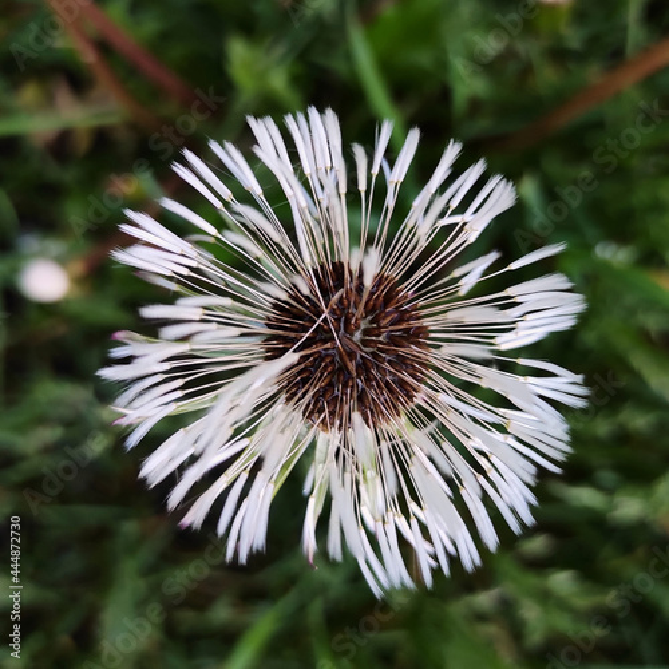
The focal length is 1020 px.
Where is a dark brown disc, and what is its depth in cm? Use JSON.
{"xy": [349, 348], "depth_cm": 8.0}
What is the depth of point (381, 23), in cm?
10.4
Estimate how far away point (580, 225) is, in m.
0.105
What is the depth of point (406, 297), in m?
0.082
